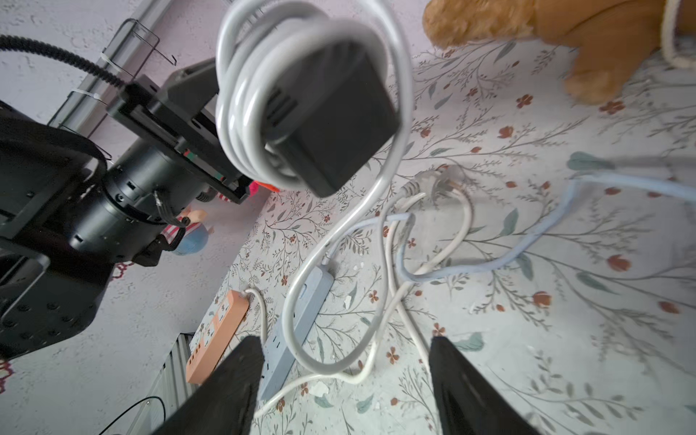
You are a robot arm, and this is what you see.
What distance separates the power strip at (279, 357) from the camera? 323 millimeters
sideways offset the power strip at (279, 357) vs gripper left by 89 millimeters
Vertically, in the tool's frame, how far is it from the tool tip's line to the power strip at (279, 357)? down by 216 millimeters
